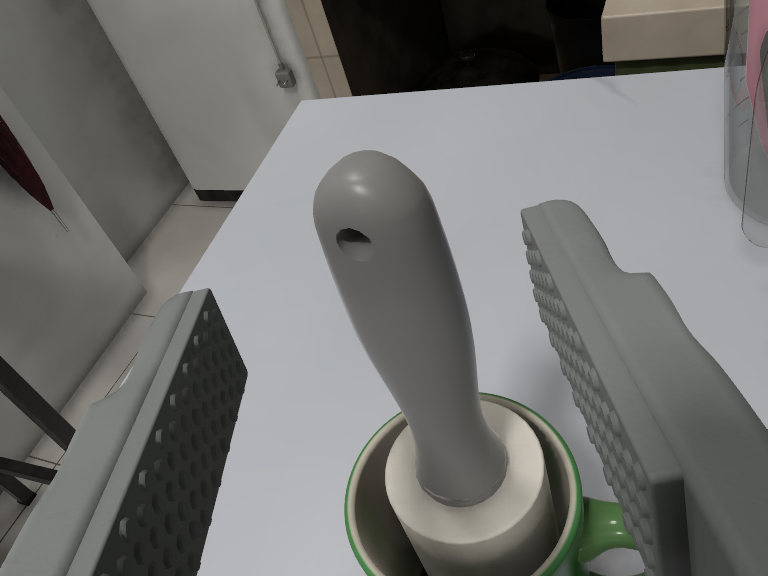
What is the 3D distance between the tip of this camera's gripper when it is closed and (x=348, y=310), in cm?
2.6

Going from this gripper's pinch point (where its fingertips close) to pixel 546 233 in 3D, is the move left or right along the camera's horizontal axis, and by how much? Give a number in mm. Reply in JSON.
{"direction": "right", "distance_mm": 29}

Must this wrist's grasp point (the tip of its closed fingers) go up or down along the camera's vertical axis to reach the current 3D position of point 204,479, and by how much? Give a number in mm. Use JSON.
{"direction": "down", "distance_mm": 33}

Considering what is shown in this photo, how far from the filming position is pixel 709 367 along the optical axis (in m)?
0.080

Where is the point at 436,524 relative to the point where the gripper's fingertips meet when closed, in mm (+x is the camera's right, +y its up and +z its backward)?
(18, -74, -68)

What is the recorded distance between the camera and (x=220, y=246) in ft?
1.731

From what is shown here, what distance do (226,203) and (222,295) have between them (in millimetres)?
1517

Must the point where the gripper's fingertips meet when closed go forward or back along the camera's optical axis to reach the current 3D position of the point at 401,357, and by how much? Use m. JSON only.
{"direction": "forward", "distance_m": 0.025}

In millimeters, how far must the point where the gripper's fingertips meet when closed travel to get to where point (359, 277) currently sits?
9

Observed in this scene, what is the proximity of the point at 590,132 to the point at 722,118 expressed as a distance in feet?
0.284

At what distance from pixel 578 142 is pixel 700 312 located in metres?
0.176

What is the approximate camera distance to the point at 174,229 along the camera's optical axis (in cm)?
192.7

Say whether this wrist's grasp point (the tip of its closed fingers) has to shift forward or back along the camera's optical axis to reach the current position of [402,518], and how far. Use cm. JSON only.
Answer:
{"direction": "forward", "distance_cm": 7.3}

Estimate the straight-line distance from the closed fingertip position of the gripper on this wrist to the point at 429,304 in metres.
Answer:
0.017

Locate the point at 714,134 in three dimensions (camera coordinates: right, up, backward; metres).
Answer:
(0.221, 0.103, -0.470)

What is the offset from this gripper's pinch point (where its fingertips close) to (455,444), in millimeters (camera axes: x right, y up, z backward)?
(22, -47, -54)

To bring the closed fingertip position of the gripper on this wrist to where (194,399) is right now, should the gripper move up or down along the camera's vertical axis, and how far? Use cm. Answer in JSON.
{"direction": "down", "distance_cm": 2.1}

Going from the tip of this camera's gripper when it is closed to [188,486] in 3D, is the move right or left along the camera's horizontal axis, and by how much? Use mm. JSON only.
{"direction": "left", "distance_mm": 28}

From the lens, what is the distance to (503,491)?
8.52 inches

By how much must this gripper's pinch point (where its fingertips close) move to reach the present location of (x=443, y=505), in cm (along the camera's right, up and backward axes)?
(2.0, -7.0, -7.2)
